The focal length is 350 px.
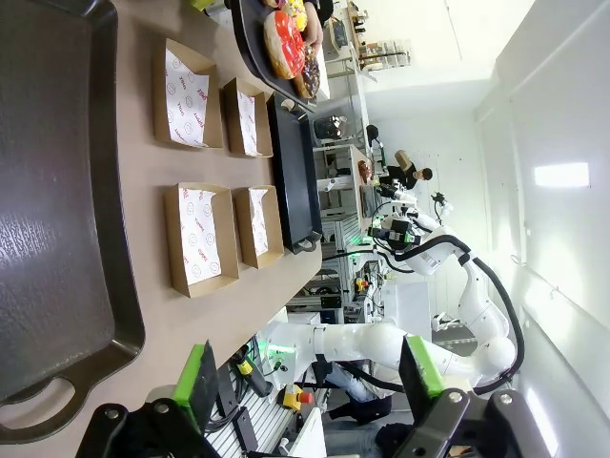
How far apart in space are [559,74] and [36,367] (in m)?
3.450

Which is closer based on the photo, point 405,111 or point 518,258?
point 518,258

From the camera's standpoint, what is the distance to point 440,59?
152.22 inches

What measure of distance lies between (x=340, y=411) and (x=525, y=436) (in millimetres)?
3533

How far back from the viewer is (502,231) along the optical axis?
406.2 cm

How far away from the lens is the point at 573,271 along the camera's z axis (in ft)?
7.712

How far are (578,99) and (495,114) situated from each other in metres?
1.857

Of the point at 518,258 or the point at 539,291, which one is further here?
the point at 518,258

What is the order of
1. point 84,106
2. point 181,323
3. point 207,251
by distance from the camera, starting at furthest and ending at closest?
point 207,251 > point 181,323 > point 84,106

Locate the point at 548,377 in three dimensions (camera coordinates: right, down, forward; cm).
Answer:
(251.5, 148.0, 269.6)

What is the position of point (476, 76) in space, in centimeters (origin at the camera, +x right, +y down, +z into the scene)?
(218.8, -199.4, 370.3)

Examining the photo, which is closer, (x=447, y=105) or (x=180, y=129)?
(x=180, y=129)

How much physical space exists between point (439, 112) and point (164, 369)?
4788 millimetres

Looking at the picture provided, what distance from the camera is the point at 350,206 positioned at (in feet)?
8.992

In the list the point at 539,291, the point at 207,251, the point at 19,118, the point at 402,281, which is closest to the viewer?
the point at 19,118

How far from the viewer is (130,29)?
34.2 centimetres

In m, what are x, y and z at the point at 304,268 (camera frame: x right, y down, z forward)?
(0.001, 0.095, 0.929)

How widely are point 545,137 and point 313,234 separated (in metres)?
2.960

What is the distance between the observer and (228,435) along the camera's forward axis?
2.408 feet

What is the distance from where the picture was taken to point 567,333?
2.399 metres

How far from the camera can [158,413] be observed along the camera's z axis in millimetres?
88

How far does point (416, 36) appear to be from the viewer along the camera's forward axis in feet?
12.775

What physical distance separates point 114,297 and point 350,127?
371.1 centimetres
